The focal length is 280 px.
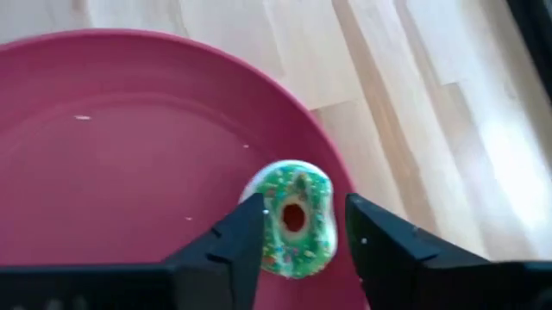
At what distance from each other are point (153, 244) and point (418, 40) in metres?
0.188

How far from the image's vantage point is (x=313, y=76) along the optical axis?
154mm

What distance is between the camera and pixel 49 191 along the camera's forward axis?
11.1 cm

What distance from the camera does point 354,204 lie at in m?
0.092

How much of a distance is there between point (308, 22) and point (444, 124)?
10.2 centimetres

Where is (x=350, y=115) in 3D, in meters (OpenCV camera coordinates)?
(0.039, -0.022, 0.155)

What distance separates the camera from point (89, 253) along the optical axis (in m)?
0.110

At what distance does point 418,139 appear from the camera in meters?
0.162

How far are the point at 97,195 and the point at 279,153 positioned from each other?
0.260ft

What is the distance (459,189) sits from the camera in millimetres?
162

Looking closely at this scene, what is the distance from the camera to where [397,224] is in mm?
76

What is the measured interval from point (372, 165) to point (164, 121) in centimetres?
10.7

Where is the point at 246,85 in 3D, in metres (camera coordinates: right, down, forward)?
(-0.015, -0.031, 0.125)

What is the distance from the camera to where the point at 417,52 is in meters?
0.173

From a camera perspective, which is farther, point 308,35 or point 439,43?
point 439,43

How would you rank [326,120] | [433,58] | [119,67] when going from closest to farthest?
[119,67], [326,120], [433,58]

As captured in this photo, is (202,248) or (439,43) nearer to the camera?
(202,248)

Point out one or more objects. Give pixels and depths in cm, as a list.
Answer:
- small green donut [293, 216]: 11.5 cm
